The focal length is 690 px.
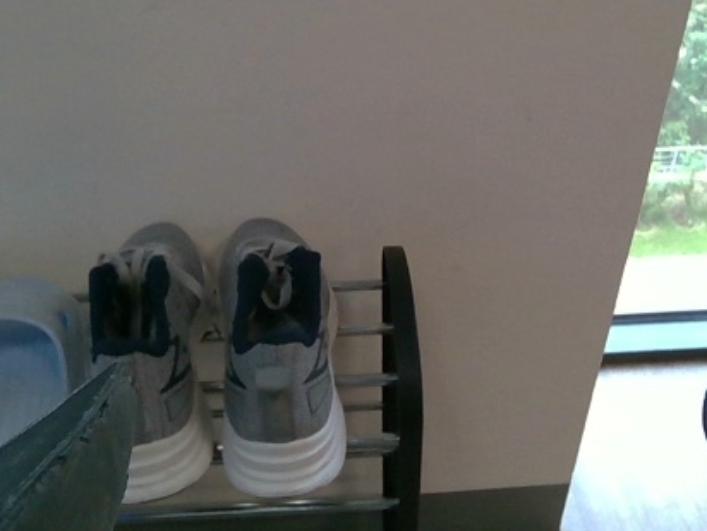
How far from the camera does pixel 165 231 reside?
562 mm

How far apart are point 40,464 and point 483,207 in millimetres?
578

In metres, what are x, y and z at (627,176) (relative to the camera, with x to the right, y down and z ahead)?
(0.254, -0.083, 0.624)

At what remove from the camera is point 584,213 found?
644mm

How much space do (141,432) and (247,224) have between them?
184 millimetres

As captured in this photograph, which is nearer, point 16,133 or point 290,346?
point 290,346

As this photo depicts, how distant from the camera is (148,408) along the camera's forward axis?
0.481 m

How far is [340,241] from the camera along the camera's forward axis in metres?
0.636

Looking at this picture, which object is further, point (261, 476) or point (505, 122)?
point (505, 122)

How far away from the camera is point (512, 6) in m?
0.525

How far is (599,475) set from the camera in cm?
108.3

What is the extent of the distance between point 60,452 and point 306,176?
526 millimetres

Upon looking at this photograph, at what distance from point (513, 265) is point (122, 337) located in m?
0.378

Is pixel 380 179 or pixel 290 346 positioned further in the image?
pixel 380 179

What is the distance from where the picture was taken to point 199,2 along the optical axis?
0.507 metres

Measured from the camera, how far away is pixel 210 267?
0.613 metres

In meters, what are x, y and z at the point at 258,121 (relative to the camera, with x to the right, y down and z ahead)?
(-0.079, -0.120, 0.565)

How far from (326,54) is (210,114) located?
108 millimetres

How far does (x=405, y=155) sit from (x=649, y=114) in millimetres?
218

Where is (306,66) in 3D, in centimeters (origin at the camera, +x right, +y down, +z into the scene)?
(-3.8, -16.0, 54.1)

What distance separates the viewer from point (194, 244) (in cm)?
56.5
